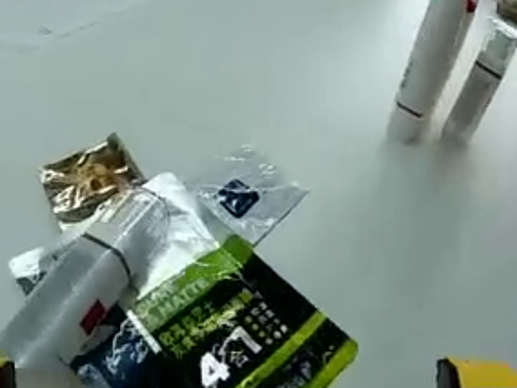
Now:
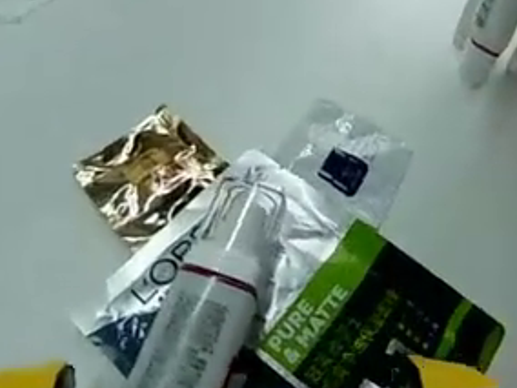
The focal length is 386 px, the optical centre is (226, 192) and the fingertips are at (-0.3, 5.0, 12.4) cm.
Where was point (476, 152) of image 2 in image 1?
[375, 197]
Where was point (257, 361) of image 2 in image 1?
[125, 319]
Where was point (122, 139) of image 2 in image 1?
[78, 154]
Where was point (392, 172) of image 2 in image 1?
[282, 204]
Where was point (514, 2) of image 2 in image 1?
[432, 65]
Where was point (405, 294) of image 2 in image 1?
[260, 296]
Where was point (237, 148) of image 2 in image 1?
[158, 170]
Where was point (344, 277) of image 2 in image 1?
[210, 273]
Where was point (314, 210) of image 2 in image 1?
[199, 223]
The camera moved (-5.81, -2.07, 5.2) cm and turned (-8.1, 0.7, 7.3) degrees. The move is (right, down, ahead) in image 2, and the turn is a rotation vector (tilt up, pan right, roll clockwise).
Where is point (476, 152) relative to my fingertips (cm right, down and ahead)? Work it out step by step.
Match in image 1: (375, 197)
Lens distortion: too large to triangulate
Depth by eye ≈ 20.7 cm
Right of the camera ≈ 15.8 cm
Down from the camera ≈ -2.6 cm
From the fingertips = (right, down, depth) − fingertips = (15.8, -2.6, 20.7) − (-0.3, 5.0, 12.4) = (16.1, -7.6, 8.3) cm
Is that point where the fingertips would close? no
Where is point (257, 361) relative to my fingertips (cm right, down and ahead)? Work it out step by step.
Match in image 1: (125, 319)
Lens distortion: too large to triangulate
Depth by eye ≈ 13.7 cm
Right of the camera ≈ 1.2 cm
Down from the camera ≈ 6.5 cm
From the fingertips = (right, down, depth) − fingertips = (1.2, 6.5, 13.7) − (-0.3, 5.0, 12.4) = (1.5, 1.5, 1.3) cm
Is that point where the fingertips would close? maybe
